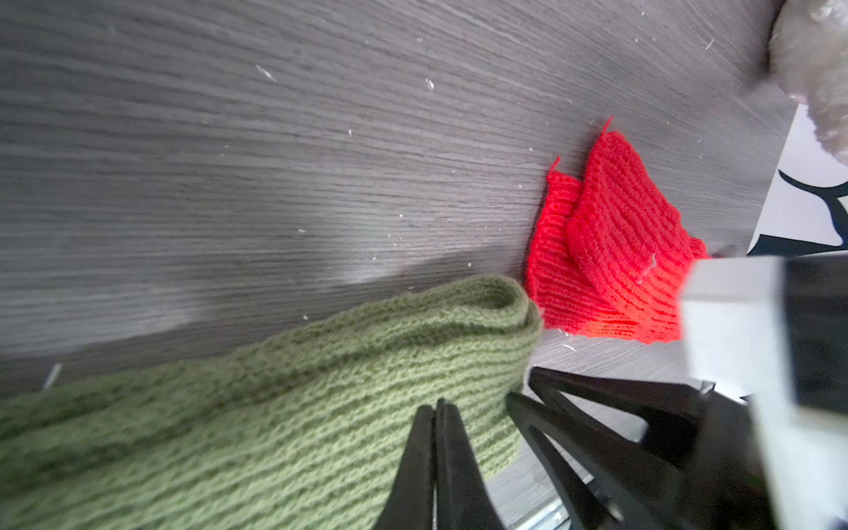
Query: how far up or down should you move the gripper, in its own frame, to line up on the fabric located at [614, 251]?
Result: Up 0.3 centimeters.
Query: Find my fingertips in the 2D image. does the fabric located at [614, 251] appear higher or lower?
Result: Higher.
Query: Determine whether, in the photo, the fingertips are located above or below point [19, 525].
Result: Above.
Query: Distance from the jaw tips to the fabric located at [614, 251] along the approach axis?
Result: 11.4 centimeters.
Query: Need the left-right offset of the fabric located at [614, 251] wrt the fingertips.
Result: Right 12.2 centimeters.
